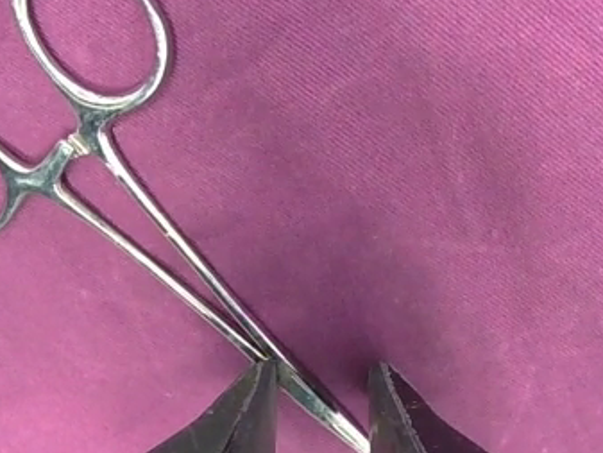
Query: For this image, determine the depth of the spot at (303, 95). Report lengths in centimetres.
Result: 12.1 centimetres.
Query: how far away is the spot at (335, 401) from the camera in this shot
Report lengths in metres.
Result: 0.149 metres.
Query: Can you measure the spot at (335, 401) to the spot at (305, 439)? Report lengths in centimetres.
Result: 1.4 centimetres.
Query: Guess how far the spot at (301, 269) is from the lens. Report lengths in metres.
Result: 0.136 metres.
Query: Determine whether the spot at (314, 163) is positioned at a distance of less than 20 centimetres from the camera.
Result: Yes.
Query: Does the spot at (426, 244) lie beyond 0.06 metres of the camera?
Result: Yes.
